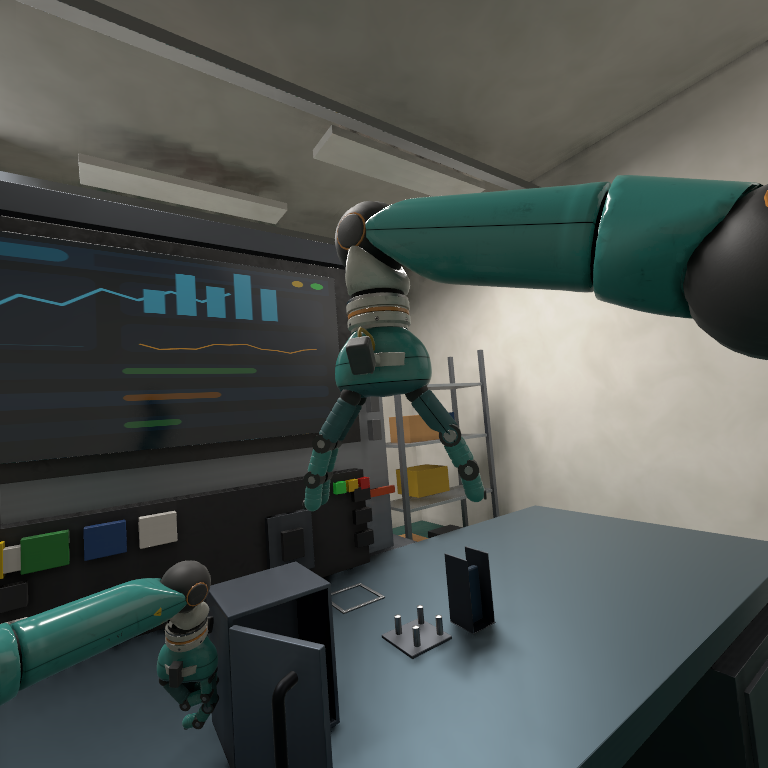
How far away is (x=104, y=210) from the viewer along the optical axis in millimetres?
1193

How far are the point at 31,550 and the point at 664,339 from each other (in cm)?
342.4

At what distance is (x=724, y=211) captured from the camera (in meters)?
0.208

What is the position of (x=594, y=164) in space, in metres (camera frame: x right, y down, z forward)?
(1.649, -1.719, 3.219)

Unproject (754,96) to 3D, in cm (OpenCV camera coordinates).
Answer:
(219.5, -170.3, 243.5)

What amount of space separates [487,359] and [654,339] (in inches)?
59.73

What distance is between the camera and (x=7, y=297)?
1.024 metres

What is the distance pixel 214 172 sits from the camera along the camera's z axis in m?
3.203

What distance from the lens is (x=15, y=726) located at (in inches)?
30.78

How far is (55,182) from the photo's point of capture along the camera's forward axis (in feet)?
9.437

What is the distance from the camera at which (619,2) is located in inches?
82.05

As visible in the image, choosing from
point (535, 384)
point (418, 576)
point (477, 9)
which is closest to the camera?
point (418, 576)

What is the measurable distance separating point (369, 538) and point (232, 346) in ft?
2.713

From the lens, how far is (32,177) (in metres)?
2.806

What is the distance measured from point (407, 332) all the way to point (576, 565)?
1.299 metres

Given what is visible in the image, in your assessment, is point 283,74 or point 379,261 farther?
point 283,74

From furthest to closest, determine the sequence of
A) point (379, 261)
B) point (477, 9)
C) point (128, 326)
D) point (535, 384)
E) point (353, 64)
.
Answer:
1. point (535, 384)
2. point (353, 64)
3. point (477, 9)
4. point (128, 326)
5. point (379, 261)

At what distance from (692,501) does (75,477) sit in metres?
3.353

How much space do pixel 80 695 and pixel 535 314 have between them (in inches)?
144.87

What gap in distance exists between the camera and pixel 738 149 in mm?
2500

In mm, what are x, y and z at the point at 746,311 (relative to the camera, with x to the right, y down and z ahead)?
(176, -35, 200)

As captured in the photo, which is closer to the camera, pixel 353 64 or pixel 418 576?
pixel 418 576

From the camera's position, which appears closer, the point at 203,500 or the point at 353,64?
the point at 203,500
